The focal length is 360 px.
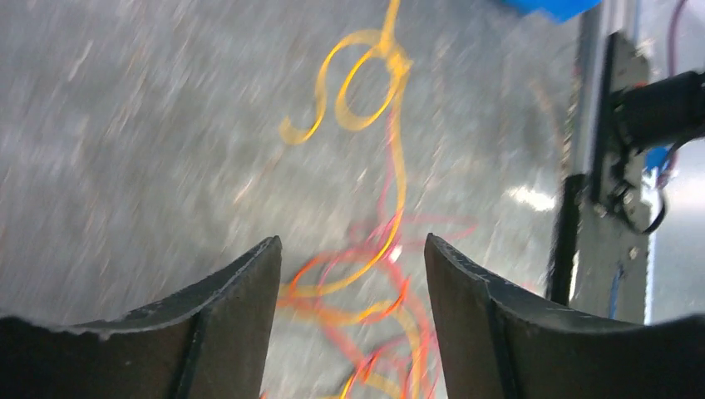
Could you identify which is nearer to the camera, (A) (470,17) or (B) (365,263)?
(B) (365,263)

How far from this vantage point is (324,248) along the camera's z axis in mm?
211

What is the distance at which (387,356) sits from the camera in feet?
0.729

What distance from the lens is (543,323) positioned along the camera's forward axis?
0.208ft

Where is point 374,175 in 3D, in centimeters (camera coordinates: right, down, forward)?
(1.1, -1.5, 23.2)

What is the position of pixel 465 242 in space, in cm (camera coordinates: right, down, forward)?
(7.8, 3.1, 26.2)

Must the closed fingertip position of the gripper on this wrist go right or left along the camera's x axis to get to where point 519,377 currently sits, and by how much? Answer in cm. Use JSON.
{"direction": "right", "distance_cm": 3.2}

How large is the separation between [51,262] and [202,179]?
7.1cm

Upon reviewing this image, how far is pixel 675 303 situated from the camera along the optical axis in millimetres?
388

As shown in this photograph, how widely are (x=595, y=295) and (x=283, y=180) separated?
0.303m

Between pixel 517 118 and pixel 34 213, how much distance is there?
0.324 m

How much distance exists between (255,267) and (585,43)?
0.415 m

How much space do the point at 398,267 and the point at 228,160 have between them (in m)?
0.123

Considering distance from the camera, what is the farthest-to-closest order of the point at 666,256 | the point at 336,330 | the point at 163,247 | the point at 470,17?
the point at 666,256 → the point at 470,17 → the point at 336,330 → the point at 163,247

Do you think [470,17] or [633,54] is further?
[633,54]

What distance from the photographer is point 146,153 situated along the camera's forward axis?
0.570 ft

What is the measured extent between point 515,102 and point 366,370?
24.4cm

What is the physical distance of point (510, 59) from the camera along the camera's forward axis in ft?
1.016

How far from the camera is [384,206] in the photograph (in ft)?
0.765

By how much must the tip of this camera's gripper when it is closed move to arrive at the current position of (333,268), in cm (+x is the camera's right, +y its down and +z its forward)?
(-1.2, 2.1, 6.3)

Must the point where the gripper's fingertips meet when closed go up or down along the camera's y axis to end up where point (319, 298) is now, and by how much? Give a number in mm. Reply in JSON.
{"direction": "down", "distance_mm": 38}

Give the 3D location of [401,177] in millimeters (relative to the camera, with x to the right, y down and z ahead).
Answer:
(30, -15, 242)

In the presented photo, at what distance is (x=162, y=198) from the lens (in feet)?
0.573

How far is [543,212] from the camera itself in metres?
0.306

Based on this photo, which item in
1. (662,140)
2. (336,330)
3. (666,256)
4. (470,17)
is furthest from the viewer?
(666,256)

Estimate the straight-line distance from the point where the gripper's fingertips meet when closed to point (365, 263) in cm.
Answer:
7.6

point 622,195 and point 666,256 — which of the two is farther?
point 666,256
